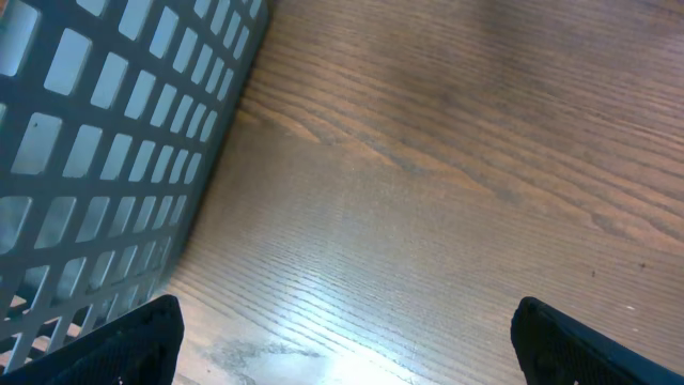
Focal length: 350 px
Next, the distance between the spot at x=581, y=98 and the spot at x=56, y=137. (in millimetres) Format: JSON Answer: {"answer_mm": 364}
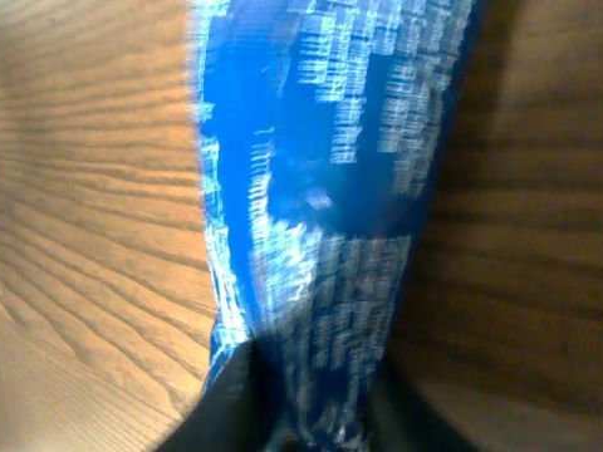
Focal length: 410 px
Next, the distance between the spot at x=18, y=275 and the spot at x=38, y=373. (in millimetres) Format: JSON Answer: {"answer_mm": 61}
